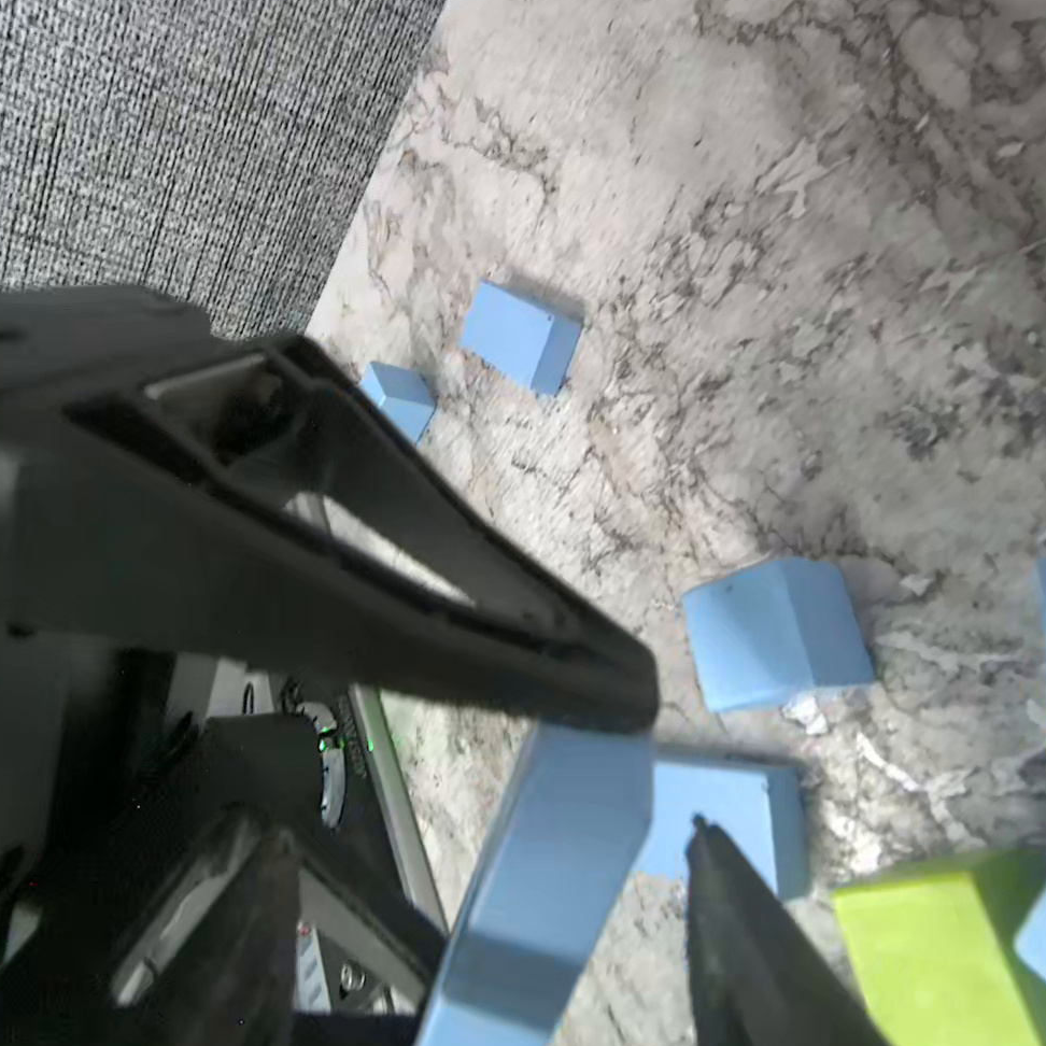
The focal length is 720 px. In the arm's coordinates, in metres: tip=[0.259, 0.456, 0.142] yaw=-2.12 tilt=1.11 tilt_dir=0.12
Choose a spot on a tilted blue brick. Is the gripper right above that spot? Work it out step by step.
Tilted blue brick: pixel (528, 909)
Going straight down, the gripper lands at: (925, 808)
Offset right in the image ≈ 0.009 m (measured in the arm's xy plane; from this camera angle, the point appears left of the landing spot)
Offset up in the image ≈ -0.001 m
Image right, in the arm's axes = (cos(yaw), sin(yaw)) = (cos(-2.12), sin(-2.12)) = (-0.522, -0.853)
Image up, in the arm's axes = (-sin(yaw), cos(yaw)) = (0.853, -0.522)
Move = offset right × image right + offset up × image up = 0.009 × (-0.522, -0.853) + (-0.001) × (0.853, -0.522) = (-0.006, -0.007) m
Target = tip + move = (0.259, 0.456) + (-0.006, -0.007) = (0.253, 0.449) m
Distance to move = √((-0.006)² + (-0.007)²) = 0.009 m
Lined up (within 0.02 m)? 0.009 < 0.02, so yes
